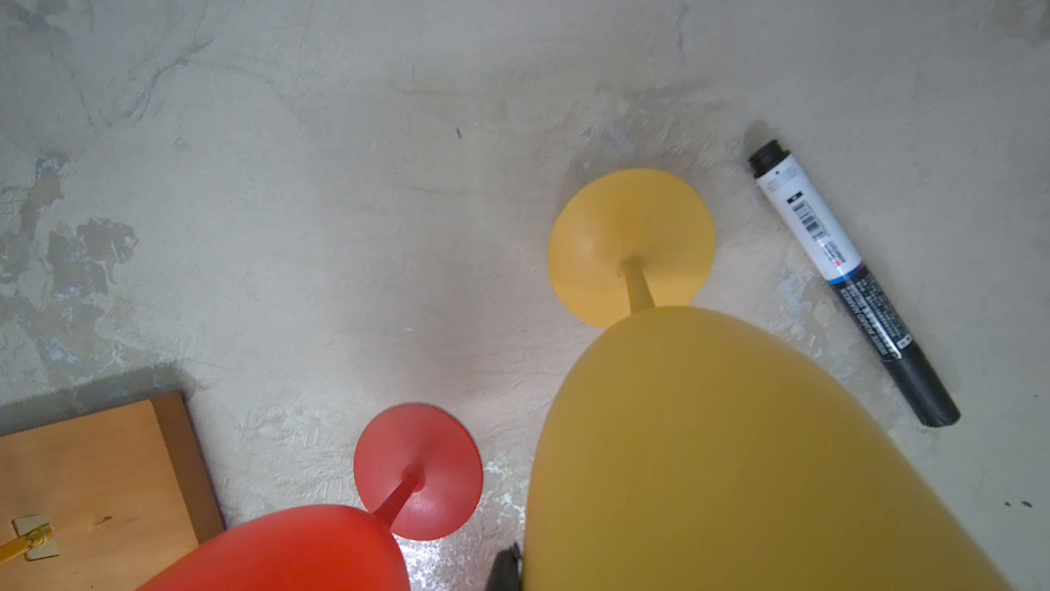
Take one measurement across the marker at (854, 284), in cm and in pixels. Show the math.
Real size ≈ 14.7 cm
Opposite edges: (759, 146), (951, 424)
Size in pixels = sqrt((951 - 759)^2 + (424 - 146)^2) = 338 px
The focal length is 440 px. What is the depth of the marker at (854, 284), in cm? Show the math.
Distance = focal length * real size / size in pixels = 440 * 14.7 / 338 = 19.1 cm
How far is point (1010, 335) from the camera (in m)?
0.202
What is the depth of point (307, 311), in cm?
24.1
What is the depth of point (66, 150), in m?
0.245
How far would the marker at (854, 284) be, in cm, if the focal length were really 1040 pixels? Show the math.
Distance = focal length * real size / size in pixels = 1040 * 14.7 / 338 = 45.2 cm
